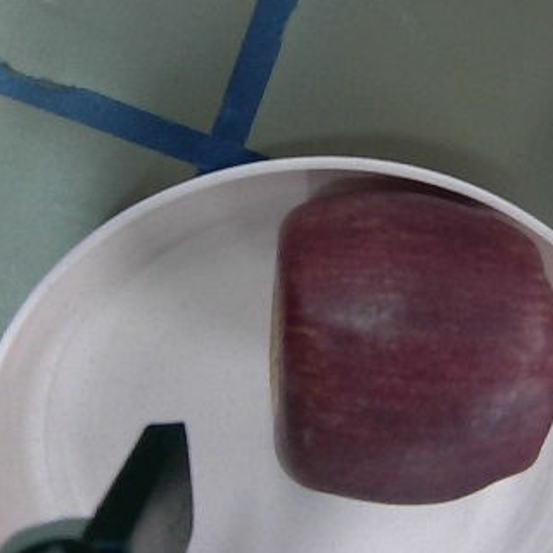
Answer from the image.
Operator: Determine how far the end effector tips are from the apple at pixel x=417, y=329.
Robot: 2.4 cm
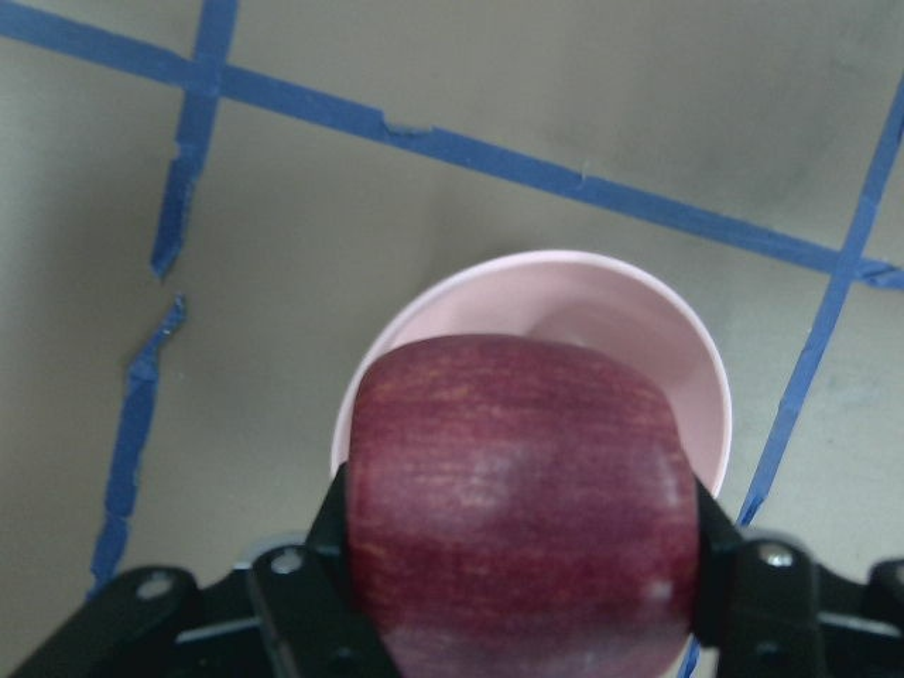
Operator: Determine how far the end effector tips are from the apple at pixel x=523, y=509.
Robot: 4.0 cm
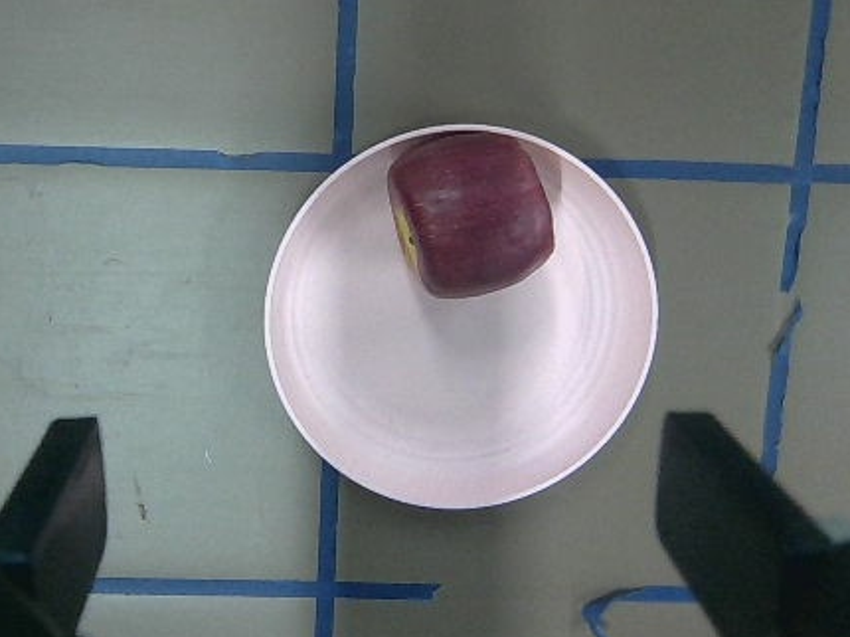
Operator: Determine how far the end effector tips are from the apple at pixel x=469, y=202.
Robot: 25.9 cm
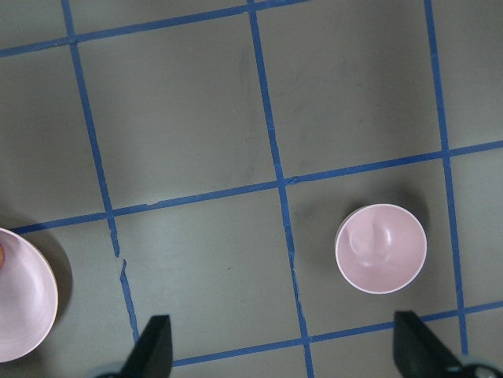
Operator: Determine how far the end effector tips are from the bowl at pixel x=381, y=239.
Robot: 40.4 cm
